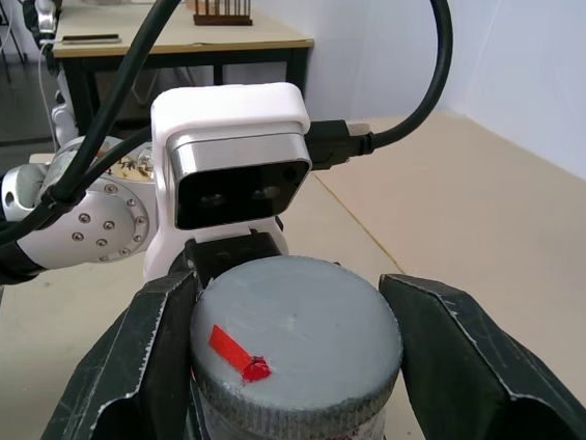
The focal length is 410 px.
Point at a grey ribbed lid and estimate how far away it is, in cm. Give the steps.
Pixel: (324, 331)
Endpoints: (192, 348), (400, 348)
Apparent size = 400 − 192 = 208 px
Real size ≈ 4.3 cm
Distance = focal length × real size ÷ apparent size = 410 × 4.3 ÷ 208 = 8.5 cm
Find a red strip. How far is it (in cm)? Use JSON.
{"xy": [253, 367], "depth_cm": 8.0}
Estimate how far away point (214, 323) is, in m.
0.090
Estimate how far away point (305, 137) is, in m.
0.143
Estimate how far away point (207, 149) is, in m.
0.117
